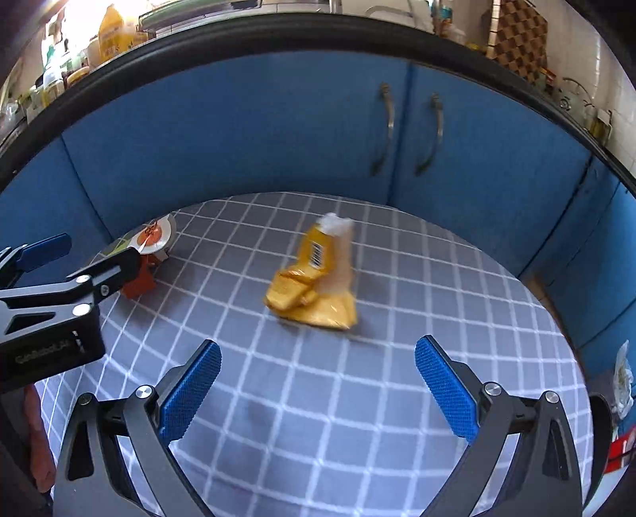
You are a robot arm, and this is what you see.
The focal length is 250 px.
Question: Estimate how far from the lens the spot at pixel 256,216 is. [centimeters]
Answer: 21.4

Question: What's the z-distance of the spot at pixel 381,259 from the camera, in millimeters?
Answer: 185

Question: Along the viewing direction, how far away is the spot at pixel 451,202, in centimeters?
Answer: 34.1

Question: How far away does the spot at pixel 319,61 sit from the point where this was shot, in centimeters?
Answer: 16.0

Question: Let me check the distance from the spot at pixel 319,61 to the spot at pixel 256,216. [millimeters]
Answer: 159

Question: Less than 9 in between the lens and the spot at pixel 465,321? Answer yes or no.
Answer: Yes

